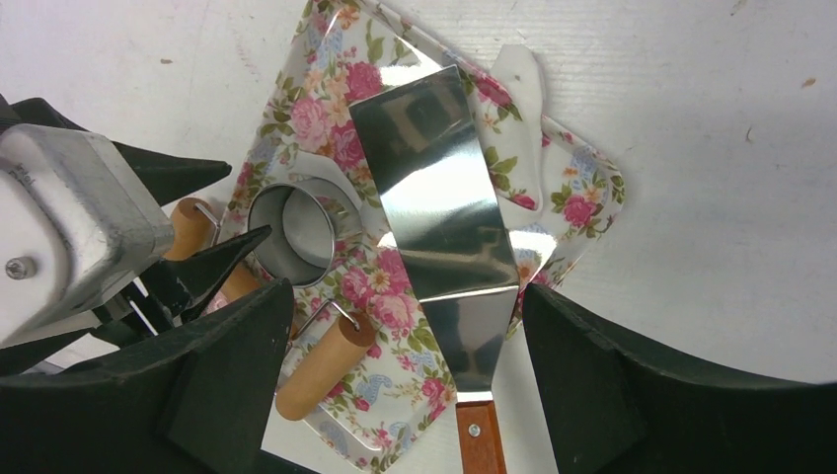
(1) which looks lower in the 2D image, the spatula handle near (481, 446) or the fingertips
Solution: the spatula handle near (481, 446)
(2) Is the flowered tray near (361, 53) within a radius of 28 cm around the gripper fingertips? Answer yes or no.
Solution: yes
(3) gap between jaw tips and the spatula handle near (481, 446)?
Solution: 14.2 cm
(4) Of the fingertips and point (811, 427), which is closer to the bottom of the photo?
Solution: point (811, 427)
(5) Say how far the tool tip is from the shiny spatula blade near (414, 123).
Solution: 13.6 cm
